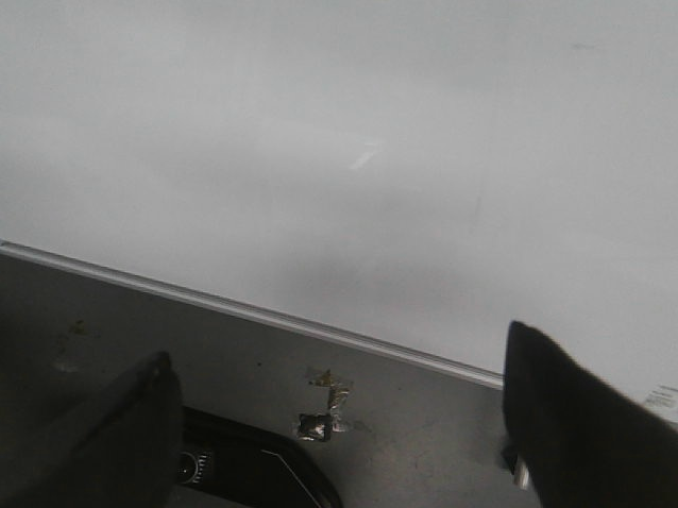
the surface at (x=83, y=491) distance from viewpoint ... 0.075 m
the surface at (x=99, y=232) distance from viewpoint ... 0.395 m
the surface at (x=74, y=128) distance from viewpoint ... 0.327 m
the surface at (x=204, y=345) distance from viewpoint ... 1.105 m
